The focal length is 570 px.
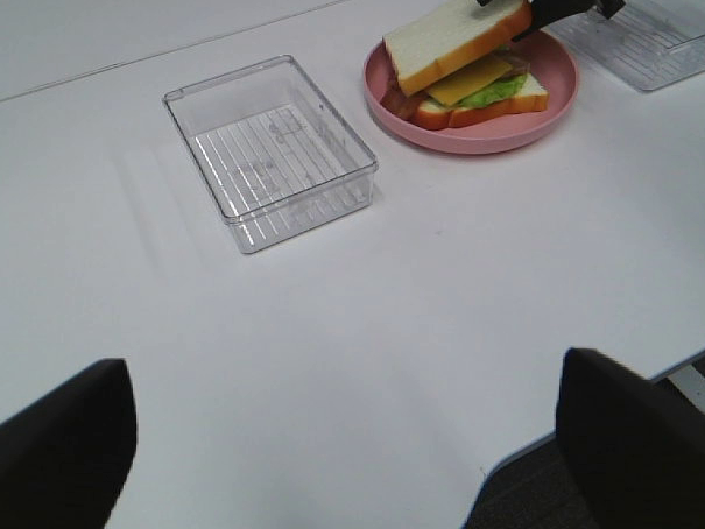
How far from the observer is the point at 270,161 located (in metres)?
0.540

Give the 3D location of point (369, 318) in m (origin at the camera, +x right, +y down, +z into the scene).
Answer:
(0.013, 0.040, 0.426)

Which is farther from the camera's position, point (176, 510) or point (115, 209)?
point (115, 209)

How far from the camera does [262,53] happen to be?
65.6cm

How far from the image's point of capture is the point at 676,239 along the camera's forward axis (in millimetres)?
461

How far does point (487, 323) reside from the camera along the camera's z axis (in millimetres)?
419

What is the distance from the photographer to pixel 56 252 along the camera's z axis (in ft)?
1.572

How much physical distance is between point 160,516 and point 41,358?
15.4 centimetres

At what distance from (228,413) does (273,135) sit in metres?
0.288

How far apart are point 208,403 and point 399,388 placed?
5.06 inches

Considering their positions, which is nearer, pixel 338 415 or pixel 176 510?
pixel 176 510

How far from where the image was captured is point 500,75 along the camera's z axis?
0.551 m

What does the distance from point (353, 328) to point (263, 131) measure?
0.249 m

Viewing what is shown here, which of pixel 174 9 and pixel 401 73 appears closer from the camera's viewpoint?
pixel 401 73

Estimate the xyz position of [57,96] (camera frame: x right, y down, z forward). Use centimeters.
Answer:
(-32.1, -18.3, 61.9)

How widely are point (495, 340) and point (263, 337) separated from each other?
166mm

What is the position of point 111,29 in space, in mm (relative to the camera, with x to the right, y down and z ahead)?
(-299, -291, 703)

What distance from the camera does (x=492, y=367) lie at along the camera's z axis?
397 mm

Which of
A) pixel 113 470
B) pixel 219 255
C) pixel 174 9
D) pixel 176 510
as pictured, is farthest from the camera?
pixel 174 9

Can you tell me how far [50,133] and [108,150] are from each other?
0.074 meters

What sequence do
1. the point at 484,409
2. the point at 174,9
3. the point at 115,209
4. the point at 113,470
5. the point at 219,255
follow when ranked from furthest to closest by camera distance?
1. the point at 174,9
2. the point at 115,209
3. the point at 219,255
4. the point at 484,409
5. the point at 113,470

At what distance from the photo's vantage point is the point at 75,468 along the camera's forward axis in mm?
96

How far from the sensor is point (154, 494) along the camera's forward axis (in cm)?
35.4
